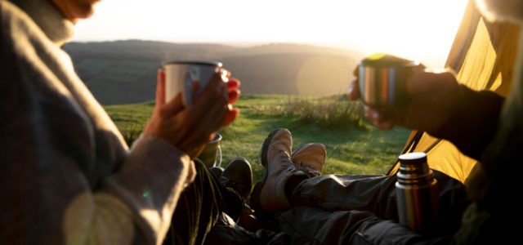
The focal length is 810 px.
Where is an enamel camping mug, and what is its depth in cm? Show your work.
Position in the image: (188, 77)
Edges: (165, 87), (221, 64)
Apparent size = sqrt((221 - 165)^2 + (87 - 64)^2) = 61 px
Real size ≈ 9.1 cm
Distance = focal length * real size / apparent size = 810 * 9.1 / 61 = 120.8 cm
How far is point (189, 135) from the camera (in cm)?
123.0
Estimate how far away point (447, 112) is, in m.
1.364
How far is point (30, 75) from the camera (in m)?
1.074
